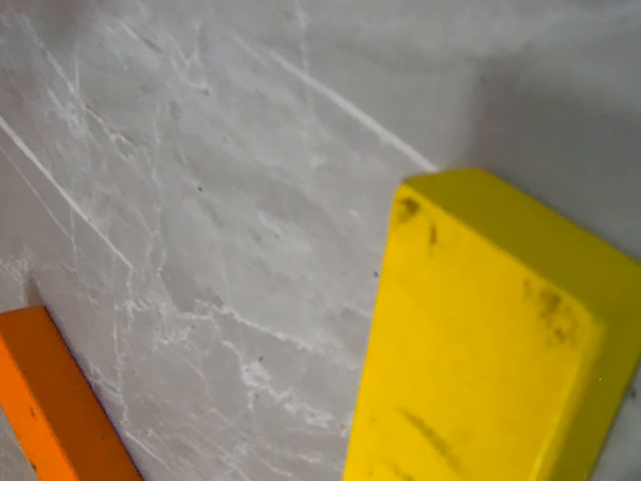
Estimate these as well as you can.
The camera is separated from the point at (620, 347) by 2.4 inches.
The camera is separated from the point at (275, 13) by 4.5 inches.
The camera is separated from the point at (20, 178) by 8.8 inches.
